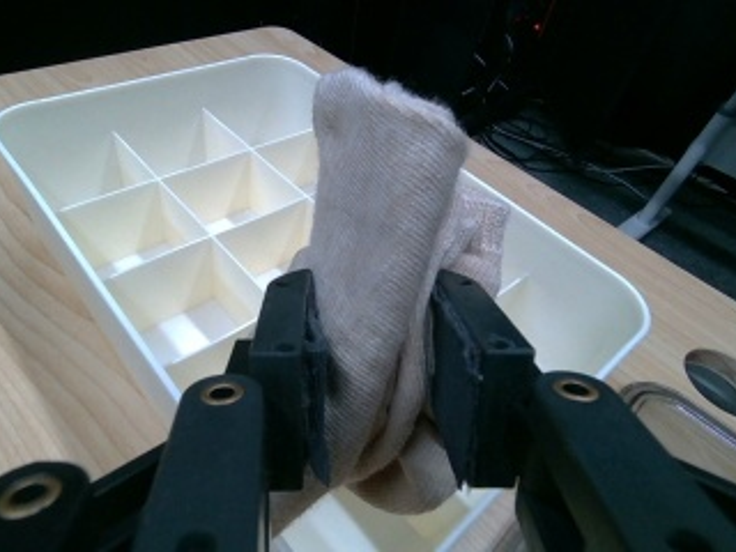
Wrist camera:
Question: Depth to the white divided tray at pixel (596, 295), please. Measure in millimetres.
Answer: 253 millimetres

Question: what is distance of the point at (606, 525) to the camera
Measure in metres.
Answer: 0.050 metres

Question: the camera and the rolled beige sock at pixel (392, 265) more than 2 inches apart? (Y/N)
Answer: Y

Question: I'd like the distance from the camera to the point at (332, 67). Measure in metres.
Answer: 0.532 metres

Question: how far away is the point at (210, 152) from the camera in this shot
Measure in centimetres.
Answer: 34.7 centimetres

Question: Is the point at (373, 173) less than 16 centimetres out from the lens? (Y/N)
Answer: Y

